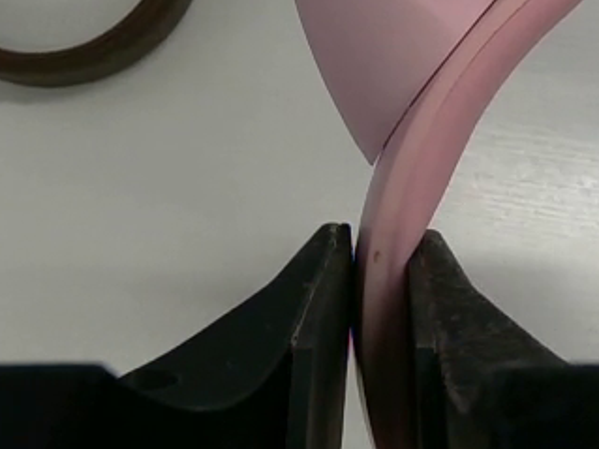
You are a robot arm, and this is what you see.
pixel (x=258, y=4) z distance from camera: 15.1 inches
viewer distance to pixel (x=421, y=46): 5.1 inches
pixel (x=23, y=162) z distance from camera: 14.9 inches
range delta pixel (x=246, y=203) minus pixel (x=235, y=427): 12.3 inches
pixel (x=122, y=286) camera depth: 14.4 inches
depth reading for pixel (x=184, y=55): 15.0 inches
